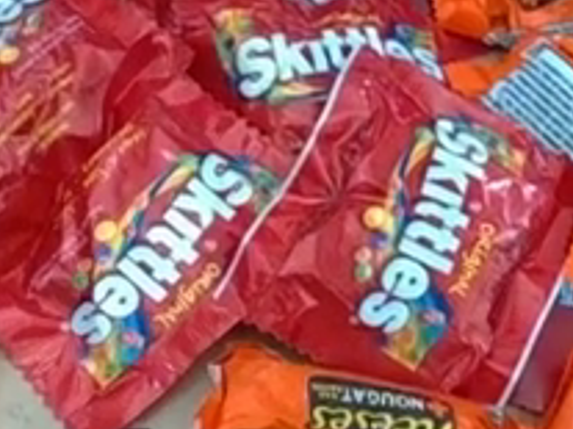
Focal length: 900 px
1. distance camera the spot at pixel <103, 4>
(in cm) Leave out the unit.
24.2
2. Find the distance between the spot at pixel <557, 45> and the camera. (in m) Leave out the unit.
0.266
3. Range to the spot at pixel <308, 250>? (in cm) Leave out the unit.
20.9
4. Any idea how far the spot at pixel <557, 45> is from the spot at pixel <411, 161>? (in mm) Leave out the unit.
72
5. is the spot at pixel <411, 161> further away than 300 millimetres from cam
No.
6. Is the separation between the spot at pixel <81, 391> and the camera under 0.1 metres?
No.
